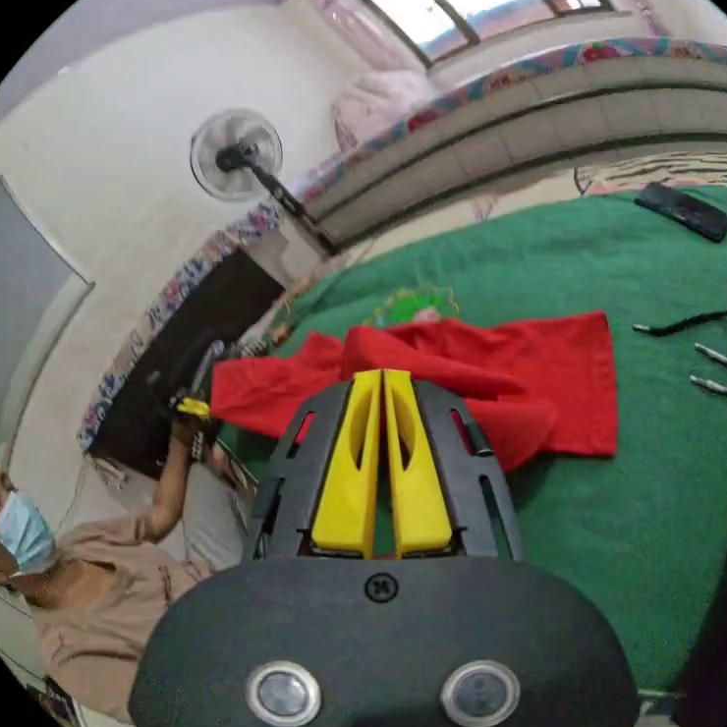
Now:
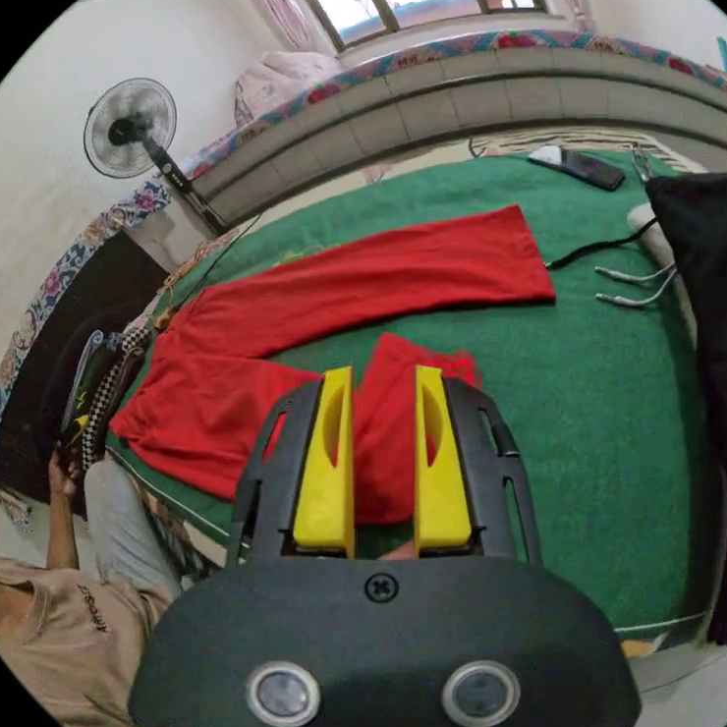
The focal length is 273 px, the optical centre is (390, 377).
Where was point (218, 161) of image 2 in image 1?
[327, 186]
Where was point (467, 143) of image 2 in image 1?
[572, 174]
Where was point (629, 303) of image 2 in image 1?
[719, 388]
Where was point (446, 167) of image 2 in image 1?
[553, 207]
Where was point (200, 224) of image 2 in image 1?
[314, 243]
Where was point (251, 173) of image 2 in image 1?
[360, 196]
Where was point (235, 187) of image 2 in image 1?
[345, 209]
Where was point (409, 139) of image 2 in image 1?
[512, 162]
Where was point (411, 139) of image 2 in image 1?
[514, 162]
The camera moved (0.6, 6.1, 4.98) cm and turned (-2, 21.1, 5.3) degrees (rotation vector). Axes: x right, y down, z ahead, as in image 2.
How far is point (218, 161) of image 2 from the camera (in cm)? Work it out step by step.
In image 1: (327, 186)
Lens distortion: too large to triangulate
Depth by eye ≈ 113.0 cm
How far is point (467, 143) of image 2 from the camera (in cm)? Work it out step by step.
In image 1: (572, 174)
Lens distortion: too large to triangulate
Depth by eye ≈ 64.0 cm
